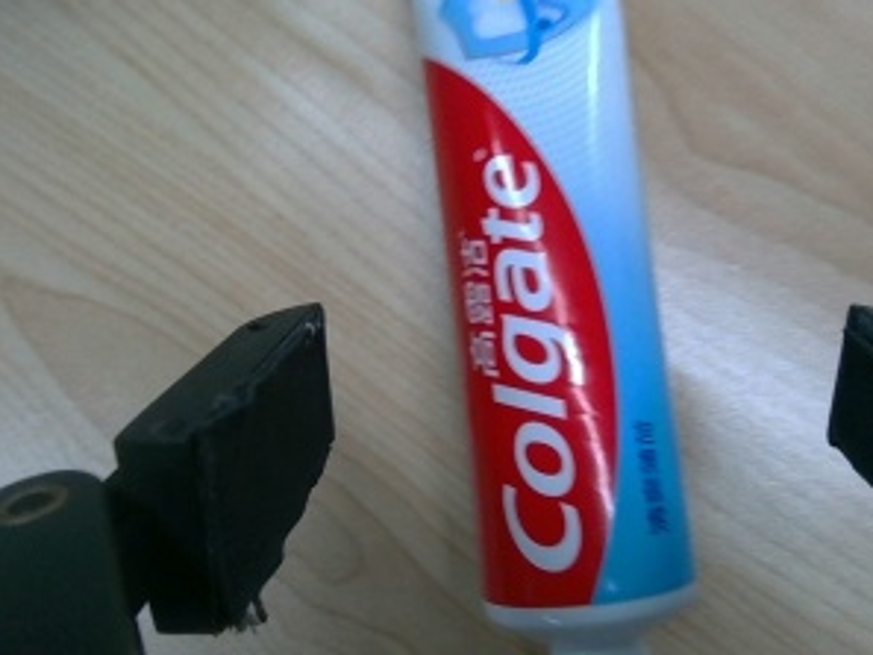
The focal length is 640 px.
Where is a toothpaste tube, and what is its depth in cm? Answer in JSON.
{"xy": [589, 571], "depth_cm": 10.3}
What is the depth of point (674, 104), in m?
0.153
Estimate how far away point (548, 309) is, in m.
0.111
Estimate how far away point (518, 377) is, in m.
0.109
